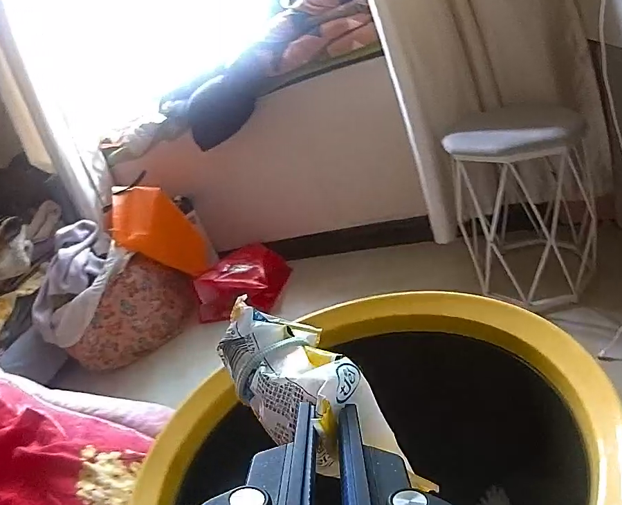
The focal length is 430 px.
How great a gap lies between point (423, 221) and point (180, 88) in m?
1.04

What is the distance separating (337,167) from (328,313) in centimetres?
115.8

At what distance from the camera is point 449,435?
0.27m

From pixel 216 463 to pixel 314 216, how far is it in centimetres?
133.8

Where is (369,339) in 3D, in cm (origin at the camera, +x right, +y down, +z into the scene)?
(4.1, 6.0, 28.9)

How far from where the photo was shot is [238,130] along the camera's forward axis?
4.740 ft

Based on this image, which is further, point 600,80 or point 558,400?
point 600,80

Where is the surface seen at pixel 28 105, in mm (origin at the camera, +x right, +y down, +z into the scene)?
(-1276, -717, 1543)

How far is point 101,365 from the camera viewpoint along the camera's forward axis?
4.695 feet

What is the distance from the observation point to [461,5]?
90.7 centimetres

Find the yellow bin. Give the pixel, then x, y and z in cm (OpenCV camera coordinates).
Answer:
(617, 425), at (13.4, 7.0, 13.8)

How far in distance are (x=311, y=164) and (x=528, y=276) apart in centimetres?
79.4

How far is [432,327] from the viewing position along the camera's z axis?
26.9 centimetres

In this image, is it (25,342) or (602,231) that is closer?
(602,231)

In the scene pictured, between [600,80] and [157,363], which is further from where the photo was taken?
[157,363]

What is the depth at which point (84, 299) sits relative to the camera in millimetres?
1332

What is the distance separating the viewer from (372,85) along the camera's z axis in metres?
1.21

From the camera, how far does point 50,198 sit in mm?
1707

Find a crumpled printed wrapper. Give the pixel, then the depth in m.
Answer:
[285,380], 0.119 m
